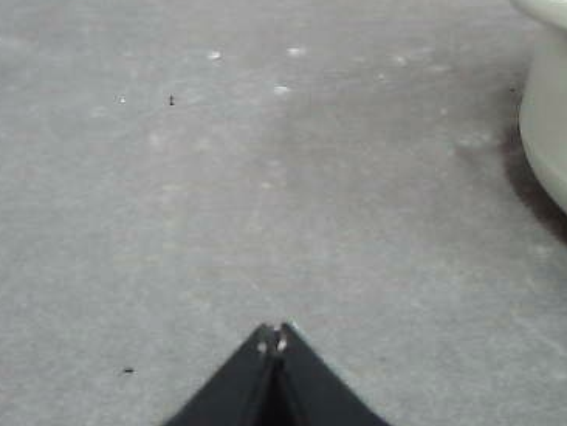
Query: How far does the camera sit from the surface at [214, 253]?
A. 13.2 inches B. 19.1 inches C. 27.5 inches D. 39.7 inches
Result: A
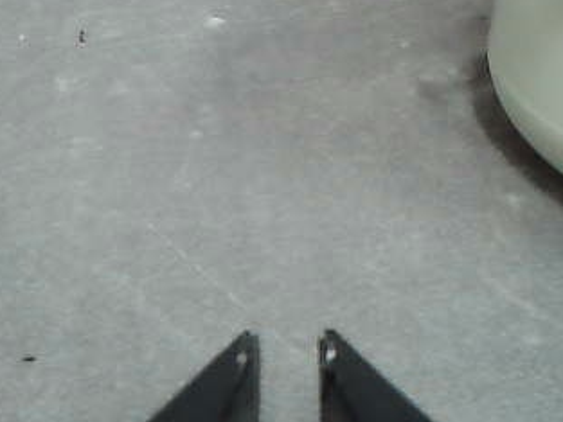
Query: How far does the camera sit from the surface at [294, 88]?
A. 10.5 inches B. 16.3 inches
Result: B
